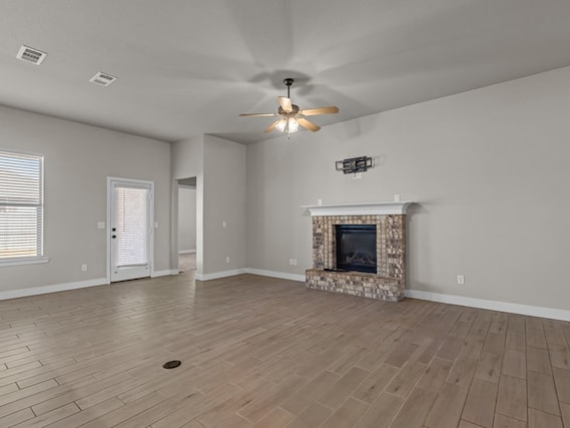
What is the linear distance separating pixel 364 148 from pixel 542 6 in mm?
2956

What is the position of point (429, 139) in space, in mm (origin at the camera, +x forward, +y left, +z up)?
(4766, -2243, 1153)

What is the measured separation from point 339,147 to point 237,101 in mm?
2111

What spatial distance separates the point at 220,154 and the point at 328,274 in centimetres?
351

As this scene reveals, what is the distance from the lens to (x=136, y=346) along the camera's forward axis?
3.03 metres

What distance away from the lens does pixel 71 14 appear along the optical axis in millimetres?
2675

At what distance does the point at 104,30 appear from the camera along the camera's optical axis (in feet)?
9.54

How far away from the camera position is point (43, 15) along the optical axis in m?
2.68

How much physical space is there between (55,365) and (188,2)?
3.32 m

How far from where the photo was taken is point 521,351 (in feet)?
9.48

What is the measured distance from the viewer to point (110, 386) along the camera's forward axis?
7.51 feet

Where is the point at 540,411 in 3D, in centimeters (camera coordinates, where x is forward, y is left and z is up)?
(199, -165, -128)

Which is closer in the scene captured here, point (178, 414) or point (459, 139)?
point (178, 414)

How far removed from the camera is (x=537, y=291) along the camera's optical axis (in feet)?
12.8

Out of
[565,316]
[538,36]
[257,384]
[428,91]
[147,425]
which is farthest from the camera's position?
[428,91]

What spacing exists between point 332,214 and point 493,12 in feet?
11.6

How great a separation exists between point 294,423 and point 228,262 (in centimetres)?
517

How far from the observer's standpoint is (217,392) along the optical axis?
222cm

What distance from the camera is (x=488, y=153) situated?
4258 millimetres

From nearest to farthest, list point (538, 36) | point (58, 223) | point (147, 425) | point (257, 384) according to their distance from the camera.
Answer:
point (147, 425)
point (257, 384)
point (538, 36)
point (58, 223)

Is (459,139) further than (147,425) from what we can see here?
Yes

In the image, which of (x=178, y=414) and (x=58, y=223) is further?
(x=58, y=223)

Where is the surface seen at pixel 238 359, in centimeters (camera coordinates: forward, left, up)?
(275, 42, -131)
